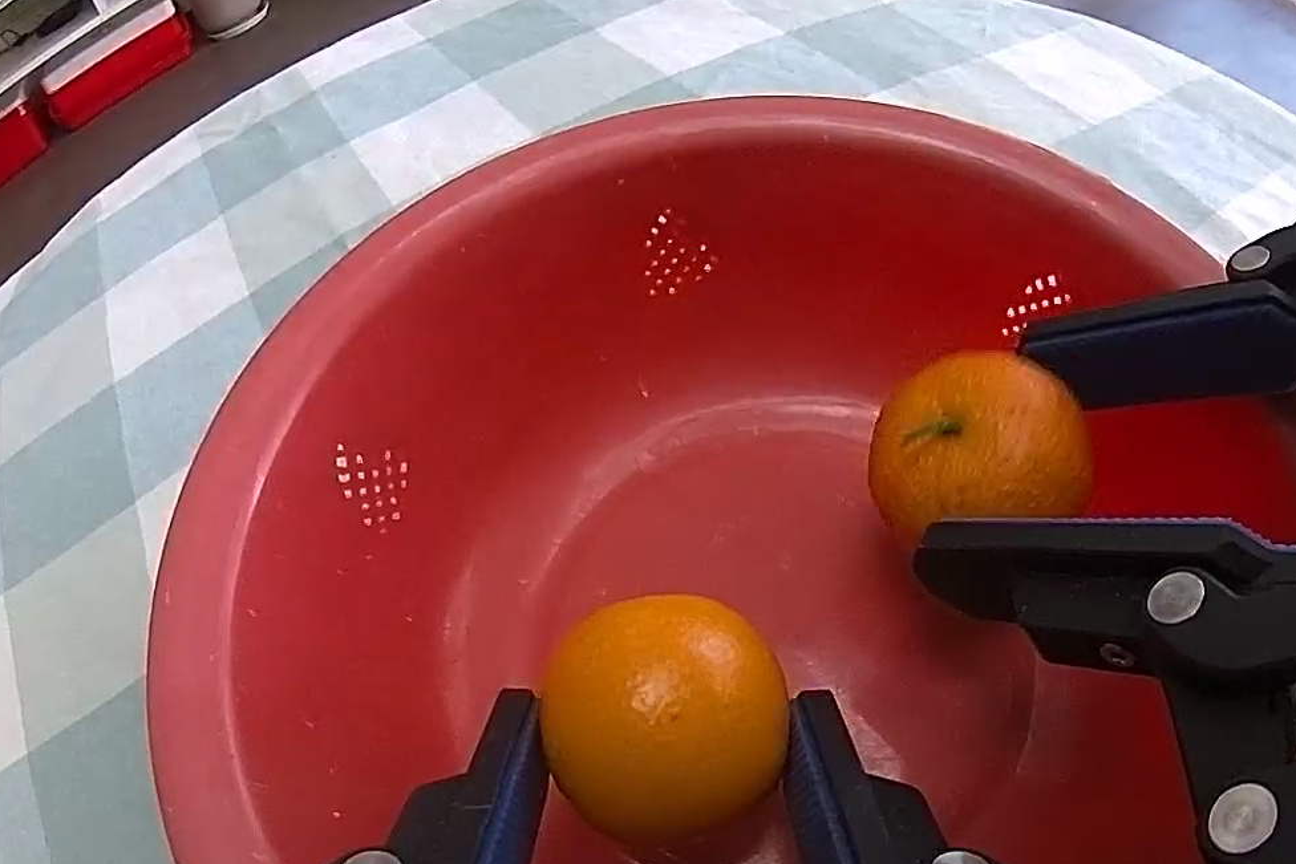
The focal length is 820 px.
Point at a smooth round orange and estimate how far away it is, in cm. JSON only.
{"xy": [661, 712], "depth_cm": 10.4}
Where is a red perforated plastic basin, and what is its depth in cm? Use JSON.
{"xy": [422, 295], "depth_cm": 14.8}
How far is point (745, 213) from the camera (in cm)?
16.5
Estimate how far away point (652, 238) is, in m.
0.166
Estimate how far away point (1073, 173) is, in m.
0.141
